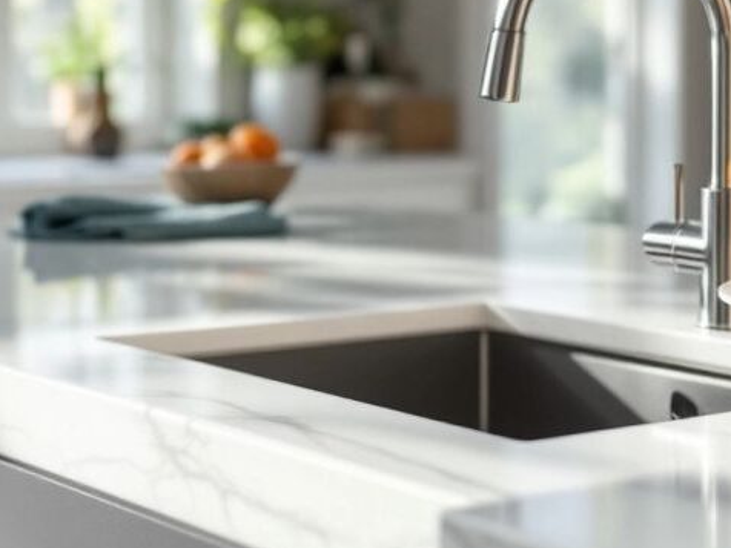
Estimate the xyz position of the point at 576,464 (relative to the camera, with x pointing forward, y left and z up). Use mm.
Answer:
(964, -112, -101)

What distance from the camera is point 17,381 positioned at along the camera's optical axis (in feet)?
4.12

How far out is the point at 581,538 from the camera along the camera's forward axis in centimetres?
81

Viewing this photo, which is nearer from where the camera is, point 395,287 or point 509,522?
point 509,522

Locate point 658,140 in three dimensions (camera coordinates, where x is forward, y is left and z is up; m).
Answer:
(5.45, -0.88, 0.40)

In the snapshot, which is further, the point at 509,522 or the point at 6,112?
the point at 6,112

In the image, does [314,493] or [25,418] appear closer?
[314,493]

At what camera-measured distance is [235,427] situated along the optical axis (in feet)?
3.45

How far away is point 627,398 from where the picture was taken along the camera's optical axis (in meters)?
1.48

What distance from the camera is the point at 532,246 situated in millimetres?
2167

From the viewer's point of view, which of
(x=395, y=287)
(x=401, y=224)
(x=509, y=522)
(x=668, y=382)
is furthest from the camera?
(x=401, y=224)

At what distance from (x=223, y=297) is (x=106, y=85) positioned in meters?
2.99

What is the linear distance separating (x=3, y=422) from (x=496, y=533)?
0.55m

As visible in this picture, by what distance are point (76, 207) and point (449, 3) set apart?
315 cm

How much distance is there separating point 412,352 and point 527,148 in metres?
3.97

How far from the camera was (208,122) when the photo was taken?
418 centimetres

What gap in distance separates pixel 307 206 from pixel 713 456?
1855mm

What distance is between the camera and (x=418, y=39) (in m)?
5.33

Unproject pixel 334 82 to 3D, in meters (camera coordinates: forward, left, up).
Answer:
(5.19, 0.09, 0.55)

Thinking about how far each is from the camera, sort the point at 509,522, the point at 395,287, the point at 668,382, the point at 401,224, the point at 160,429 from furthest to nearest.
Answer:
the point at 401,224
the point at 395,287
the point at 668,382
the point at 160,429
the point at 509,522

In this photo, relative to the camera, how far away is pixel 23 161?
461 centimetres

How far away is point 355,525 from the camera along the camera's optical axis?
0.94 metres

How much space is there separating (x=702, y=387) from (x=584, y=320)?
0.16 m
